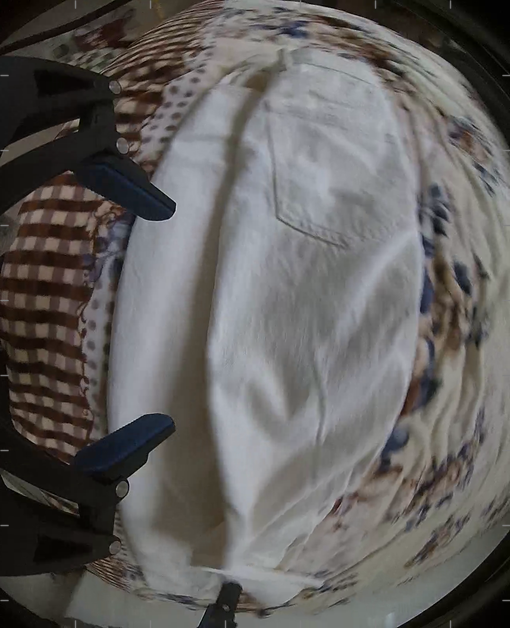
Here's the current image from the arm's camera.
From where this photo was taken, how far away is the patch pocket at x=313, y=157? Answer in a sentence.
Its depth is about 20 cm.
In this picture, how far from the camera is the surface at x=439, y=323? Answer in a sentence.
I'd estimate 20 cm.
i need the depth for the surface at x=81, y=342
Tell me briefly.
Roughly 21 cm.
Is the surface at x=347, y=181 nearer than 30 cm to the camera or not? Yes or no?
Yes
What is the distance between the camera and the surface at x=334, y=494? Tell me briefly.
Roughly 21 cm.
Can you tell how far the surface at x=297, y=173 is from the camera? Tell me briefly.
About 20 cm.
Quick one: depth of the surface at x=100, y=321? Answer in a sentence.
It's 21 cm away.
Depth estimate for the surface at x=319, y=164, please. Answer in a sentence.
I'd say 20 cm.
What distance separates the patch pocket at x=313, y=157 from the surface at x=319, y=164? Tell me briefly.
Roughly 1 cm.
